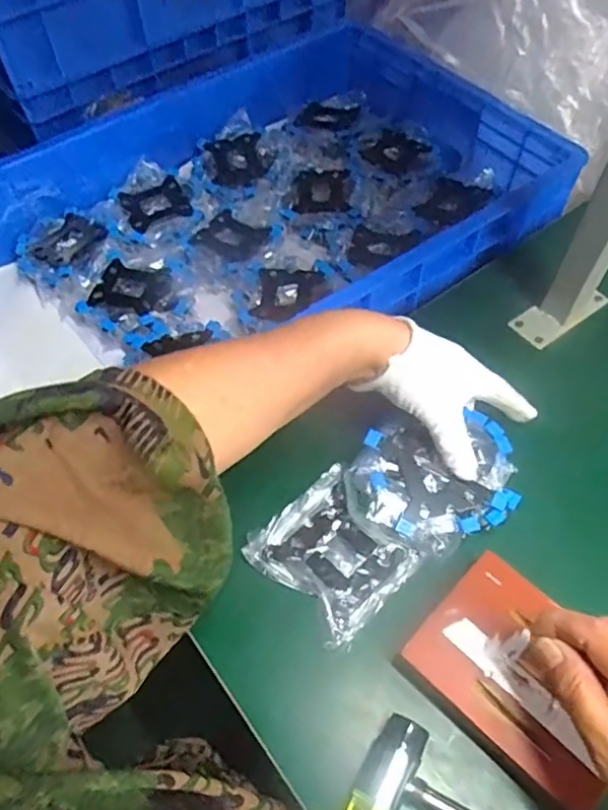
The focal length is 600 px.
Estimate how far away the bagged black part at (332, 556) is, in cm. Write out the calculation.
Endpoints: (284, 507), (382, 608)
Real span ≈ 10.8 cm
Span in the image = √((382 - 284)² + (608 - 507)²) = 141 px
Depth = focal length · real span / span in the image = 600 · 10.8 / 141 = 46.0 cm
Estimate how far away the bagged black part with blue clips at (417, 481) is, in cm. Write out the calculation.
Endpoints: (346, 497), (522, 497)
Real span ≈ 13.7 cm
Span in the image = 522 - 346 = 176 px
Depth = focal length · real span / span in the image = 600 · 13.7 / 176 = 46.7 cm
